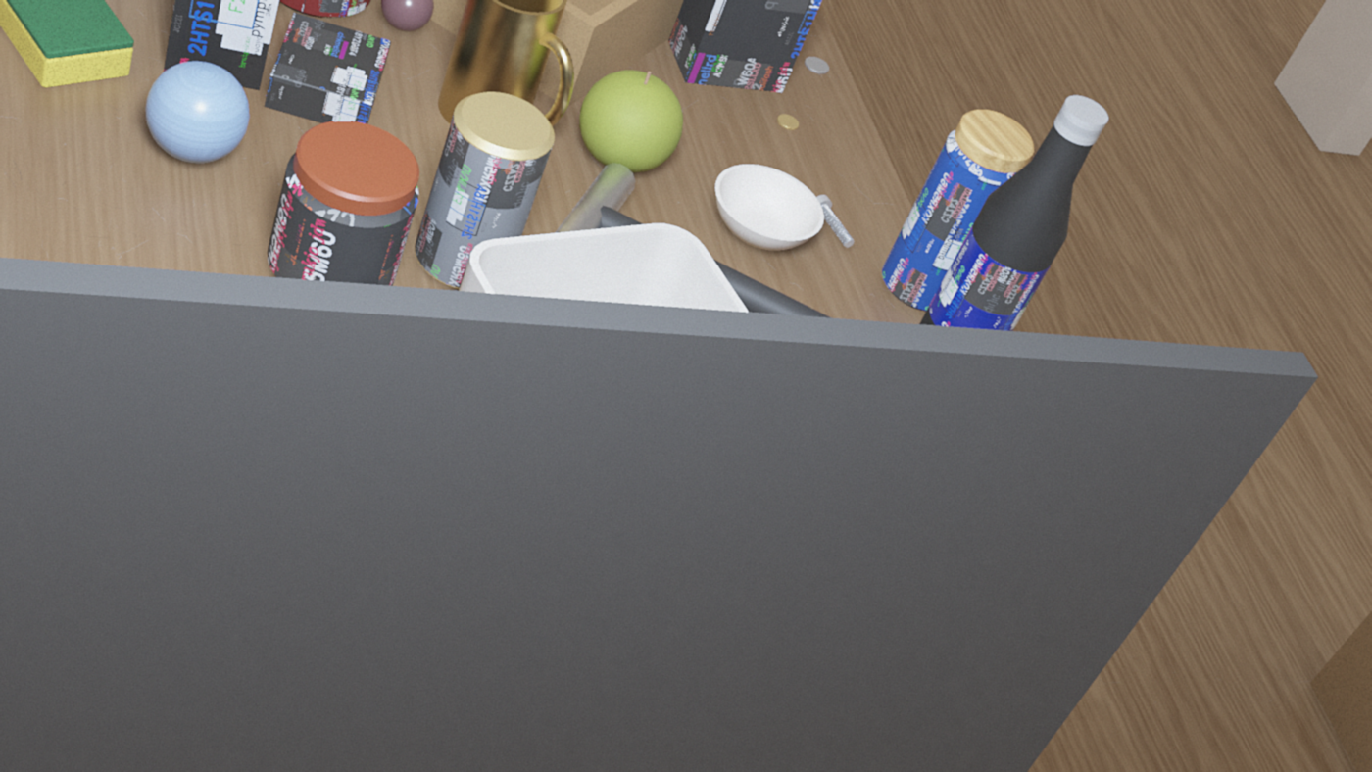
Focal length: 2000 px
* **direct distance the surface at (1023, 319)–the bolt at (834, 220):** 5.4 feet
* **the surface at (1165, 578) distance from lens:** 4.1 feet
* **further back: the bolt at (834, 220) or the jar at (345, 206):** the bolt
